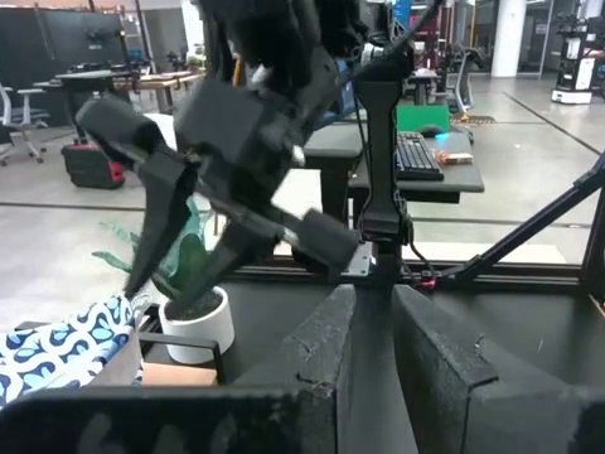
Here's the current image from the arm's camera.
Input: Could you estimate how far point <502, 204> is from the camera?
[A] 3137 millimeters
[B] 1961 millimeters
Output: A
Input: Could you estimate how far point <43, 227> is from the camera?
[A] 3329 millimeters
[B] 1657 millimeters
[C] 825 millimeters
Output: A
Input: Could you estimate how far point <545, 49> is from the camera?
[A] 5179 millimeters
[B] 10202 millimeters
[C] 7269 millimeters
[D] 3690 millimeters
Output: A
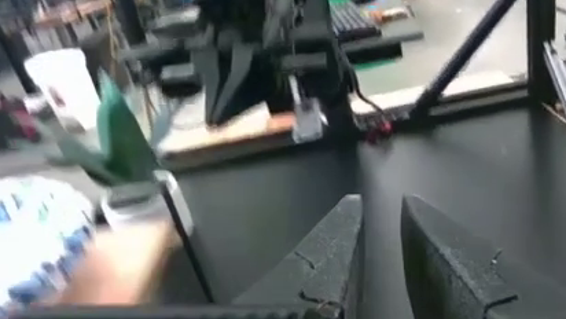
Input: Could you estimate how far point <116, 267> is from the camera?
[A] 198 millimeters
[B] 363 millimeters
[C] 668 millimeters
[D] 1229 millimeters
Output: B
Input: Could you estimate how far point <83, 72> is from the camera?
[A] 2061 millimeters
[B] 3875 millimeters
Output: B
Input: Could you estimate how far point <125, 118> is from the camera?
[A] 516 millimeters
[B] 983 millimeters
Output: A
